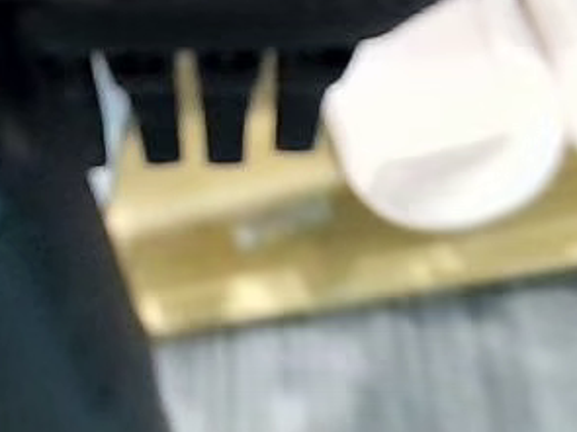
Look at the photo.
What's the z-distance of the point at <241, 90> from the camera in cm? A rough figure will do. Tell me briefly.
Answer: Approximately 12 centimeters.
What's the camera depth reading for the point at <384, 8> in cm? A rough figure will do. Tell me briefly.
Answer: Around 6 centimeters.
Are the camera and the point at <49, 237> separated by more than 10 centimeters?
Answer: no
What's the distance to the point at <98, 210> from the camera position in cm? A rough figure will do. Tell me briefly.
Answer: 8 centimeters, roughly.
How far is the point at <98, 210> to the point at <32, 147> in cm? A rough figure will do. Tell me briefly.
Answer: Roughly 2 centimeters.
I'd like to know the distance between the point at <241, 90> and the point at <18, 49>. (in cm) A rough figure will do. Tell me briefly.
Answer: Best guess: 6 centimeters.
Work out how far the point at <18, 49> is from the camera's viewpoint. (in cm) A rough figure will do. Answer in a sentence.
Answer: I'd say 6 centimeters.
